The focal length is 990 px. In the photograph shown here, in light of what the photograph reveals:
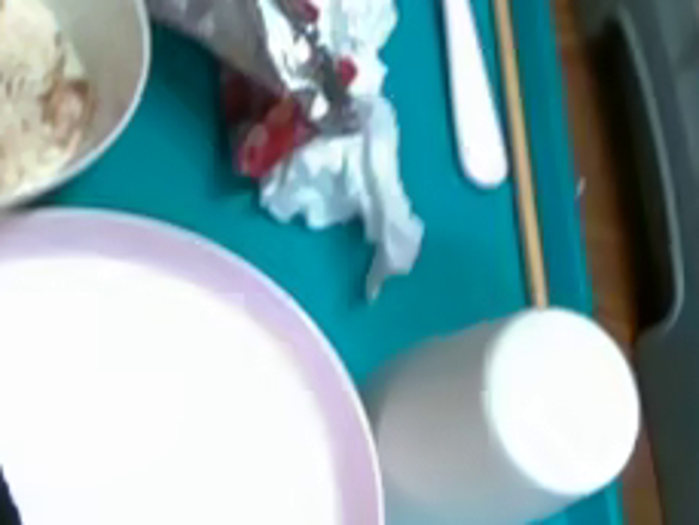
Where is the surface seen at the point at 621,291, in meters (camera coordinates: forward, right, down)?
(0.425, 0.119, 0.013)

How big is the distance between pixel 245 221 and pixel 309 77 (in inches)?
2.45

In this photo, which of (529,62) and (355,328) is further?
(529,62)

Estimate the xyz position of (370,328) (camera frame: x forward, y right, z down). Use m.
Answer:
(0.370, 0.009, 0.023)

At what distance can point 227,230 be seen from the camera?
0.361m

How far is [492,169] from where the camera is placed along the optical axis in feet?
1.340

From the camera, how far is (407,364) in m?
0.333

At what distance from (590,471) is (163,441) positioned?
13.4 centimetres

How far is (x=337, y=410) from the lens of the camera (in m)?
0.337

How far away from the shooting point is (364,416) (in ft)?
1.122

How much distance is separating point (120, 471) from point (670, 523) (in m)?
0.213

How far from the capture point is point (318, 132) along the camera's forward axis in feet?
1.122

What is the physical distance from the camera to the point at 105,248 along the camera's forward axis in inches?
12.75

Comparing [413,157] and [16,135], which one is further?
[413,157]

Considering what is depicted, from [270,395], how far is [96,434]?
0.055 metres

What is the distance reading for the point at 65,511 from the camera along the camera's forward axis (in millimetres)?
314

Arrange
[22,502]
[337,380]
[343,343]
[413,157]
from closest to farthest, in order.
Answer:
1. [22,502]
2. [337,380]
3. [343,343]
4. [413,157]

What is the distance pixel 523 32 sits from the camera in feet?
1.438

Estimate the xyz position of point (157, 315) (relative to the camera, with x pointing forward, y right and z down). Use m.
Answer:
(0.336, -0.061, 0.016)

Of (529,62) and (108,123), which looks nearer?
(108,123)

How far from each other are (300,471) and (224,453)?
2.6 cm

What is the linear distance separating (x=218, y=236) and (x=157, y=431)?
7.0 cm

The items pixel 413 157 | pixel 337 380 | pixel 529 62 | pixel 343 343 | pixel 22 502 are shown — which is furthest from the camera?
pixel 529 62
